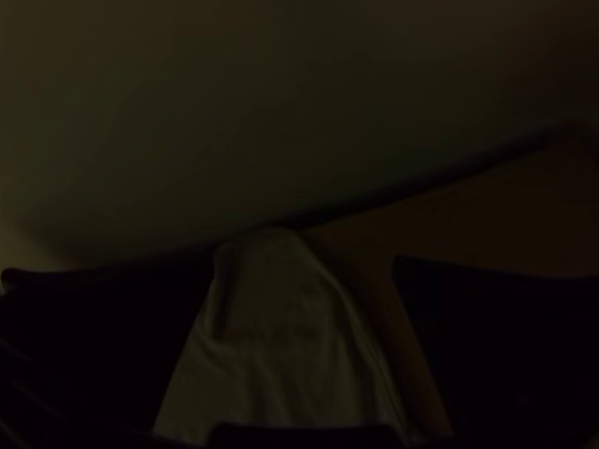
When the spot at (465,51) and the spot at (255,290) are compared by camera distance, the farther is the spot at (255,290).
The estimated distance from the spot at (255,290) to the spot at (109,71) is 25.7 cm.
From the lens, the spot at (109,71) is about 16.6 cm away.
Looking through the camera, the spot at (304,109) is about 22.4 cm away.
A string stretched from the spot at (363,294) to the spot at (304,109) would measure 17.5 cm.
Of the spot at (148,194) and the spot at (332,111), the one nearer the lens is the spot at (332,111).
